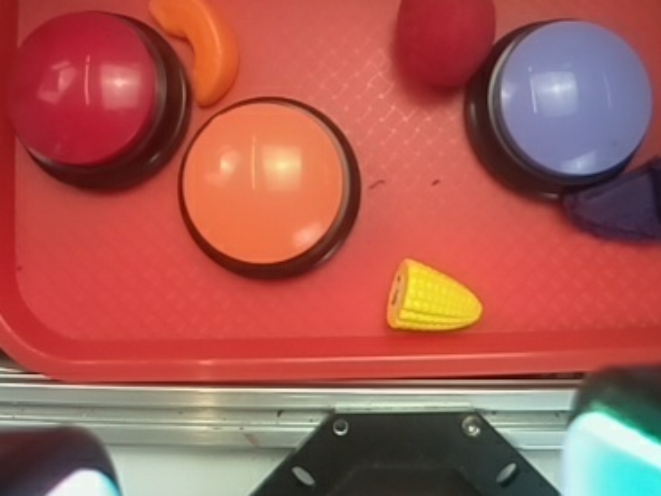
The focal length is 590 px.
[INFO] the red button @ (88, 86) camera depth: 26cm
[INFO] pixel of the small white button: not found
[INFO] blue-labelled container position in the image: not in frame
